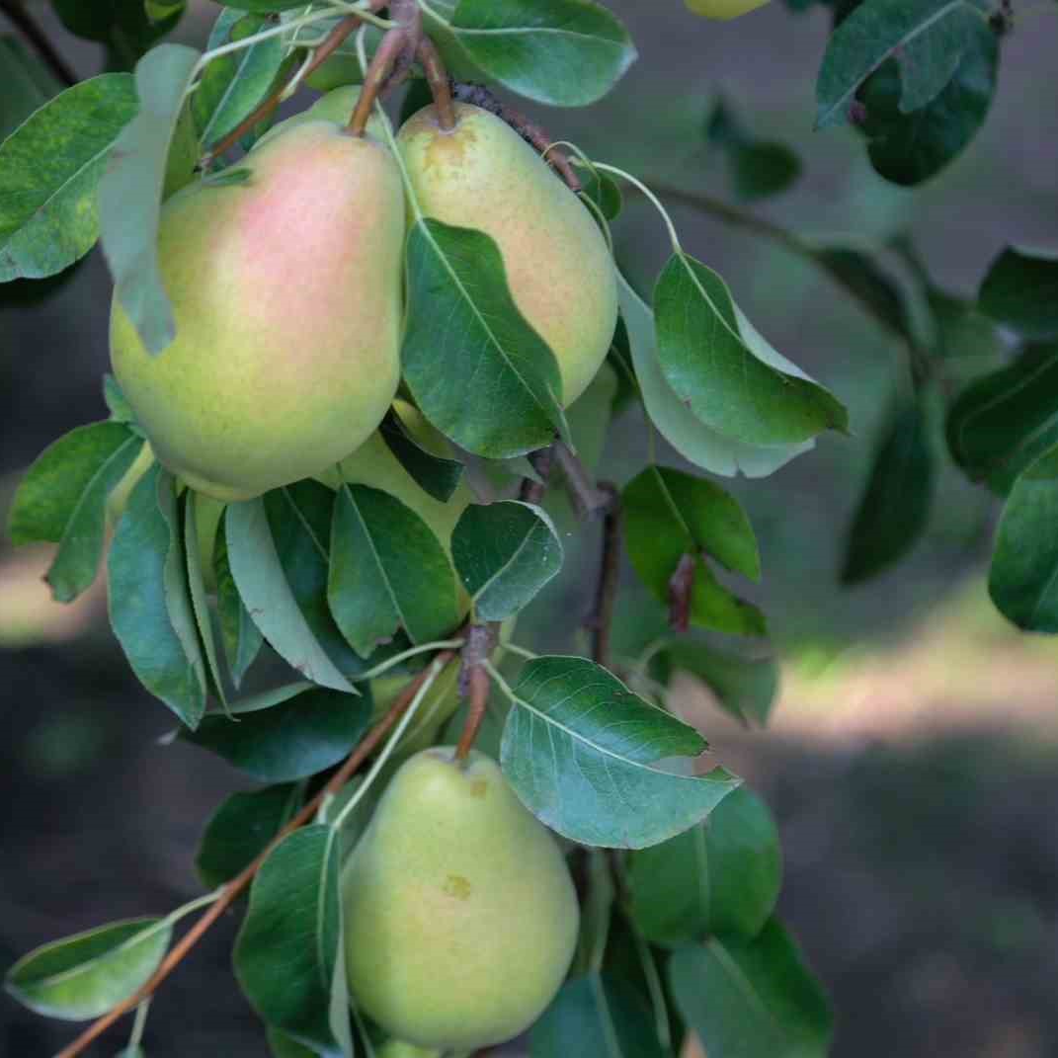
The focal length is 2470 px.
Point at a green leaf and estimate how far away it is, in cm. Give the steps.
Pixel: (145, 194)
Edge pixels: (148, 352), (161, 44)
Size in pixels = √((161 − 148)² + (352 − 44)²) = 308 px
True size ≈ 7.1 cm
Depth = focal length × true size / size in pixels = 2470 × 7.1 / 308 = 56.9 cm
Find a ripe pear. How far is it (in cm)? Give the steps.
Pixel: (275, 316)
Edge pixels: (208, 494), (344, 133)
Size in pixels = √((344 − 208)² + (494 − 133)²) = 386 px
True size ≈ 9.6 cm
Depth = focal length × true size / size in pixels = 2470 × 9.6 / 386 = 61.4 cm
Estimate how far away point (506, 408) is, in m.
0.641
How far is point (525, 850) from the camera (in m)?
0.748
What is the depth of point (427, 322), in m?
0.634
